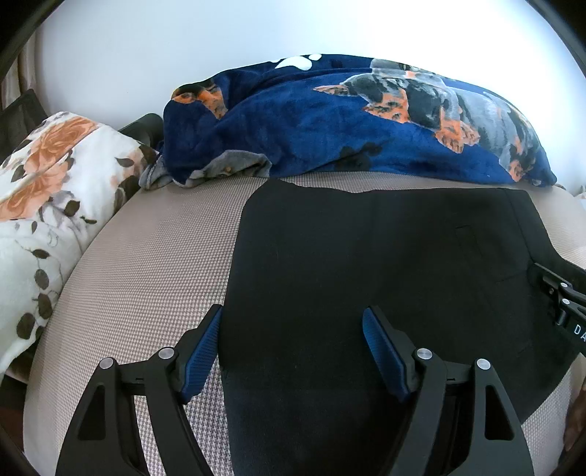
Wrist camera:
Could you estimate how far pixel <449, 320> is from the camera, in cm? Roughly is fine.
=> It's about 11 cm away.
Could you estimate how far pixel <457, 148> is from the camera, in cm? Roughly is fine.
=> It's about 23 cm away.
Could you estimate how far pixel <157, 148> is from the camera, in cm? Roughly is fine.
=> It's about 37 cm away.
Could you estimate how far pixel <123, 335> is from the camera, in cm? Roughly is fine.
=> It's about 14 cm away.
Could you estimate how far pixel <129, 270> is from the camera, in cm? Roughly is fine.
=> It's about 19 cm away.
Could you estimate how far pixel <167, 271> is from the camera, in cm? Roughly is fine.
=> It's about 18 cm away.
